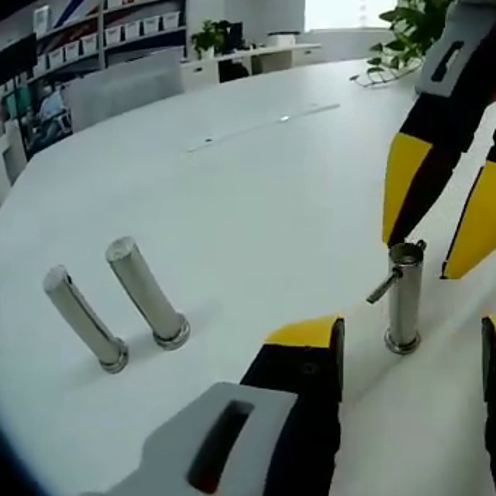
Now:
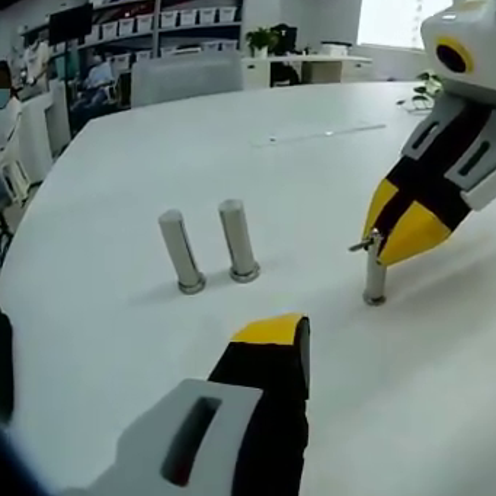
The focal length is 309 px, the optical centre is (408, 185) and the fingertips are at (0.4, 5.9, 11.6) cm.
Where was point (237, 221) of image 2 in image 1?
[134, 270]
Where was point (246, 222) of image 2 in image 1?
[148, 268]
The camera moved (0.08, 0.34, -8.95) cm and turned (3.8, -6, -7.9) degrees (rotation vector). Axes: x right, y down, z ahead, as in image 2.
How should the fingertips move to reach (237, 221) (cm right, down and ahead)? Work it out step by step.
Same point in image 1: (134, 270)
Lens distortion: too large to triangulate
Depth ≈ 19.7 cm
Right of the camera ≈ -12.2 cm
Down from the camera ≈ 2.6 cm
From the fingertips = (right, down, depth) - fingertips = (-12.2, 2.6, 19.7) - (0.4, 5.9, 11.6) = (-12.6, -3.3, 8.1) cm
Would closing now pinch that exact spot? no
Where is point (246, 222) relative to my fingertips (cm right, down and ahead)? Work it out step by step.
Same point in image 1: (148, 268)
Lens distortion: too large to triangulate
Depth ≈ 21.0 cm
Right of the camera ≈ -12.2 cm
Down from the camera ≈ 2.8 cm
From the fingertips = (right, down, depth) - fingertips = (-12.2, 2.8, 21.0) - (0.4, 5.9, 11.6) = (-12.6, -3.1, 9.4) cm
Would closing now pinch that exact spot? no
